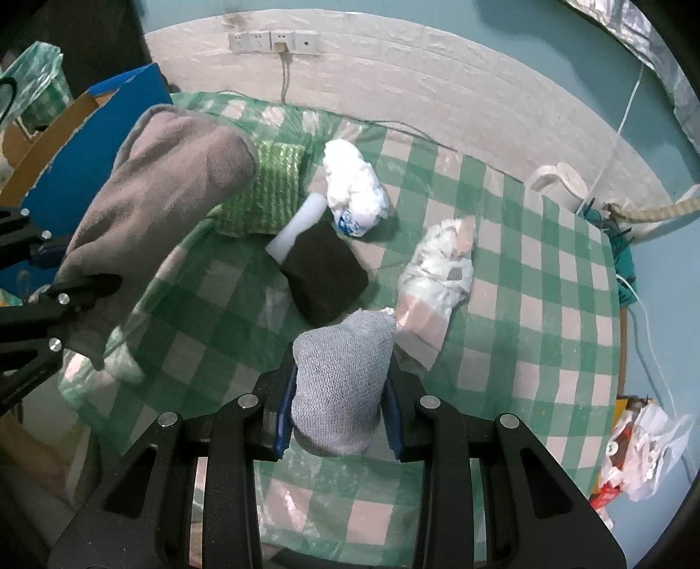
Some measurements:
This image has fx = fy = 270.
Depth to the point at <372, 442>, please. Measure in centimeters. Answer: Its depth is about 17.1 cm.
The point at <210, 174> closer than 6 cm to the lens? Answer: No.
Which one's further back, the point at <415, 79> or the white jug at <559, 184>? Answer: The point at <415, 79> is farther.
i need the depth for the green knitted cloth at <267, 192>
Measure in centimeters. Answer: Maybe 22.8 cm.
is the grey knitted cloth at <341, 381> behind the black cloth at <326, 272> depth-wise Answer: No.
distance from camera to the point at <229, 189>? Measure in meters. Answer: Roughly 0.161 m.
